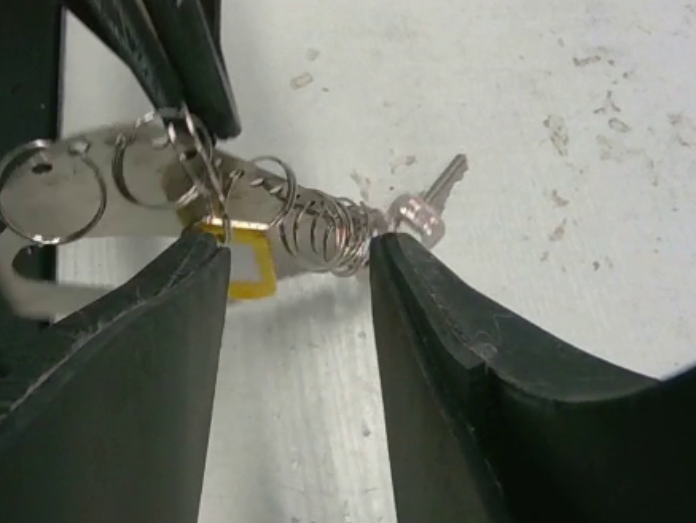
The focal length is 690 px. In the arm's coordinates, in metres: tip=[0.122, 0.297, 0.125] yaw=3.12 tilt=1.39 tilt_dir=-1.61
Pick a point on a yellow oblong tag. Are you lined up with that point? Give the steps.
Yellow oblong tag: at (246, 271)
Spot straight below the gripper: (270, 377)
Error right in the image: about -0.010 m
Error up in the image: about 0.001 m
Image right, in the arm's axes = (cos(yaw), sin(yaw)) = (cos(3.12), sin(3.12)) = (-1.000, 0.022)
Image up, in the arm's axes = (-sin(yaw), cos(yaw)) = (-0.022, -1.000)
Move = error right * image right + error up * image up = -0.010 * (-1.000, 0.022) + 0.001 * (-0.022, -1.000) = (0.010, -0.001) m
Goal = tip + move = (0.122, 0.297) + (0.010, -0.001) = (0.132, 0.296) m
Distance to move = sqrt(0.010^2 + (-0.001)^2) = 0.010 m
Lined up (within 0.02 m)? 0.010 < 0.02, so yes
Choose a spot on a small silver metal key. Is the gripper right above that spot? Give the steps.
Small silver metal key: at (430, 203)
Spot straight below the gripper: (270, 377)
Error right in the image: about 0.066 m
Error up in the image: about 0.073 m
Image right, in the arm's axes = (cos(yaw), sin(yaw)) = (cos(3.12), sin(3.12)) = (-1.000, 0.022)
Image up, in the arm's axes = (-sin(yaw), cos(yaw)) = (-0.022, -1.000)
Move = error right * image right + error up * image up = 0.066 * (-1.000, 0.022) + 0.073 * (-0.022, -1.000) = (-0.068, -0.072) m
Goal = tip + move = (0.122, 0.297) + (-0.068, -0.072) = (0.054, 0.225) m
Distance to move = sqrt((-0.068)^2 + (-0.072)^2) = 0.099 m
Lined up (within 0.02 m)? 0.099 >= 0.02, so no
